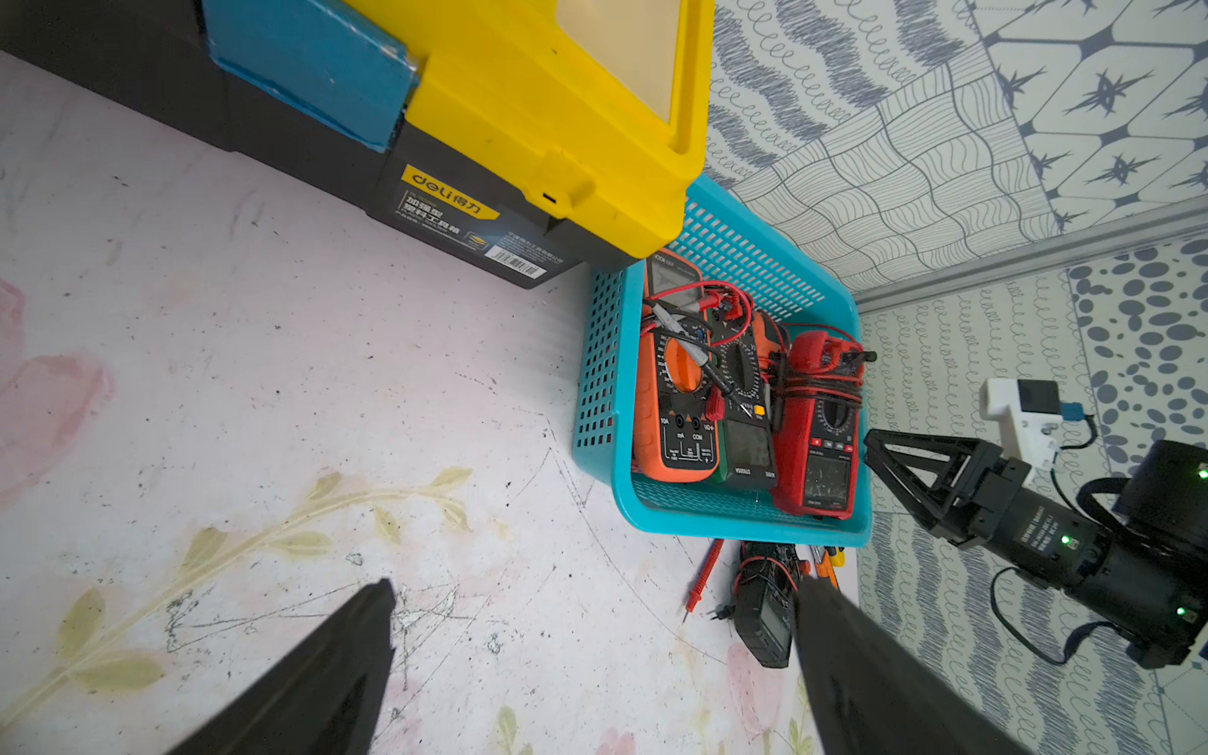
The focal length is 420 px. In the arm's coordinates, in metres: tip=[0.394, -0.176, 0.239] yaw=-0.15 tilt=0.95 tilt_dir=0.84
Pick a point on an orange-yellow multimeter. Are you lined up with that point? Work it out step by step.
Orange-yellow multimeter: at (673, 431)
Where the gripper would land if lowered straight down: (384, 538)
Error right in the picture: about 0.163 m
Error up in the picture: about 0.064 m
Picture right, in the arm's axes = (cos(yaw), sin(yaw)) = (cos(-0.15), sin(-0.15)) = (0.989, -0.149)
Picture up, in the arm's axes = (-sin(yaw), cos(yaw)) = (0.149, 0.989)
Move = error right * picture right + error up * picture up = 0.163 * (0.989, -0.149) + 0.064 * (0.149, 0.989) = (0.171, 0.039) m
New position = tip + move = (0.394, -0.176) + (0.171, 0.039) = (0.565, -0.137) m
Distance to move = sqrt(0.171^2 + 0.039^2) = 0.175 m
Lined up (within 0.02 m)? 0.175 >= 0.02, so no
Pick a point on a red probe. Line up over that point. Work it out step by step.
Red probe: at (698, 586)
Where the gripper would land if lowered straight down: (384, 538)
Error right in the picture: about 0.285 m
Error up in the picture: about -0.056 m
Picture right, in the arm's axes = (cos(yaw), sin(yaw)) = (cos(-0.15), sin(-0.15)) = (0.989, -0.149)
Picture up, in the arm's axes = (-sin(yaw), cos(yaw)) = (0.149, 0.989)
Move = error right * picture right + error up * picture up = 0.285 * (0.989, -0.149) + (-0.056) * (0.149, 0.989) = (0.274, -0.098) m
New position = tip + move = (0.394, -0.176) + (0.274, -0.098) = (0.668, -0.274) m
Distance to move = sqrt(0.274^2 + (-0.098)^2) = 0.291 m
Lined up before moving (within 0.02 m)? 0.291 >= 0.02, so no
